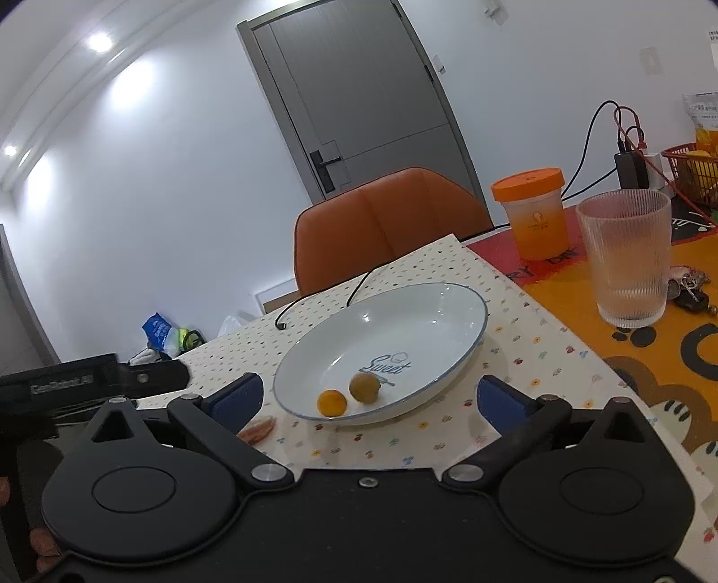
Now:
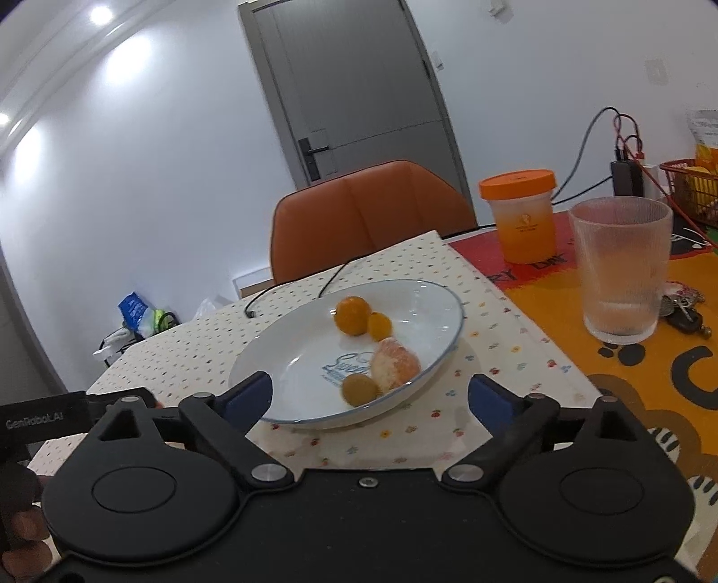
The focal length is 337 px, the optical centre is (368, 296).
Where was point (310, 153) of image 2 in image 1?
[322, 165]
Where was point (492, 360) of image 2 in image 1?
[516, 352]
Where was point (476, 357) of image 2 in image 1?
[501, 350]
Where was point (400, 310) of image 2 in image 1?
[427, 312]
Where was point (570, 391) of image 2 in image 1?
[589, 373]
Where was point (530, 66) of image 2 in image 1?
[530, 64]
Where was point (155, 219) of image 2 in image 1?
[173, 241]
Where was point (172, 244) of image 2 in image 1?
[192, 263]
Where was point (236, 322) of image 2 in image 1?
[267, 334]
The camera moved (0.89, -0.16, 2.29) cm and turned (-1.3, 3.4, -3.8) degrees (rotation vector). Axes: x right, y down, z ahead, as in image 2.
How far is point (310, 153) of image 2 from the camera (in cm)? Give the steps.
Same point in image 1: (322, 165)
Lens distortion: too large to triangulate
Estimated depth ≈ 160.9 cm
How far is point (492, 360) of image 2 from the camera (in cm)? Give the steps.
Same point in image 1: (516, 352)
Lens distortion: too large to triangulate
Estimated depth ≈ 24.6 cm
